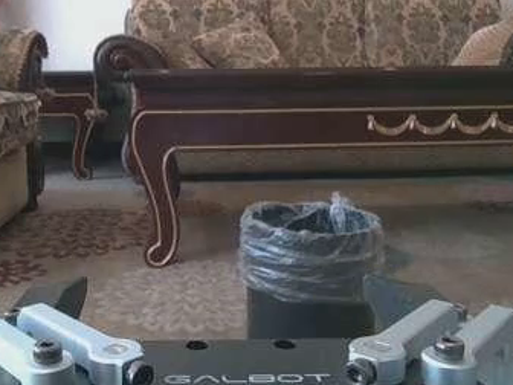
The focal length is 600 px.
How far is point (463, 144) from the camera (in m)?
1.55
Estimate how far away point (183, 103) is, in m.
1.52
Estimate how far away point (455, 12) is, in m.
3.25
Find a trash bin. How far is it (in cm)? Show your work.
Pixel: (307, 255)
Endpoints: (240, 268), (379, 264)
Size in pixels = √((379 - 240)² + (268 - 264)²) = 139 px
Real size ≈ 21.5 cm
Depth = focal length × real size / size in pixels = 600 × 21.5 / 139 = 92.8 cm
